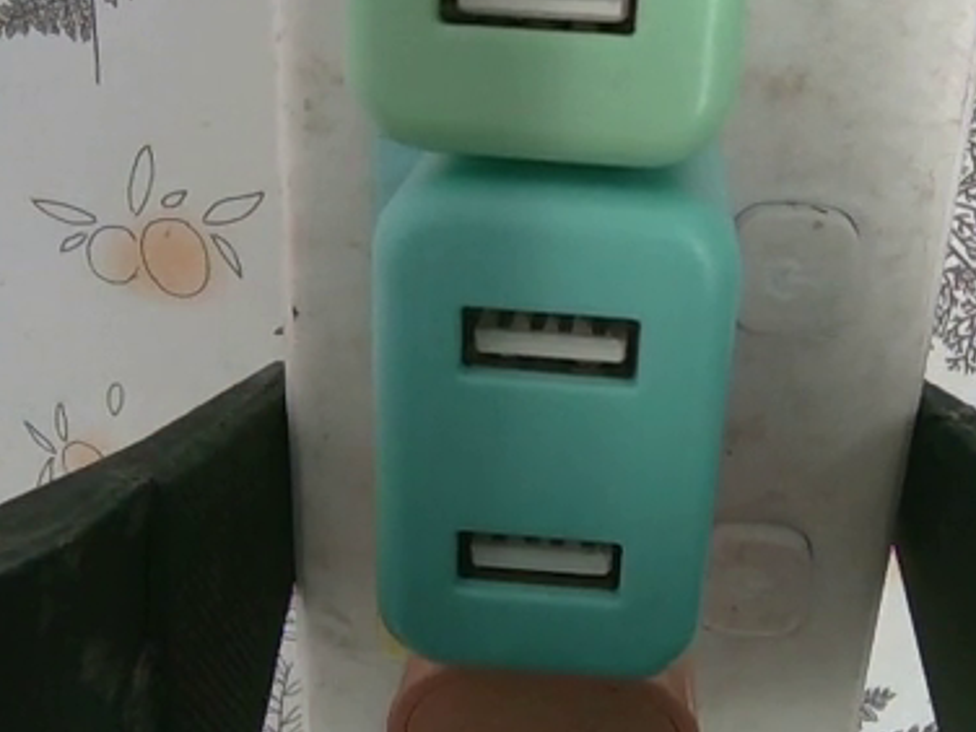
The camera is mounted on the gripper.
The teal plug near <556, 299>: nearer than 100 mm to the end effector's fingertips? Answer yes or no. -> yes
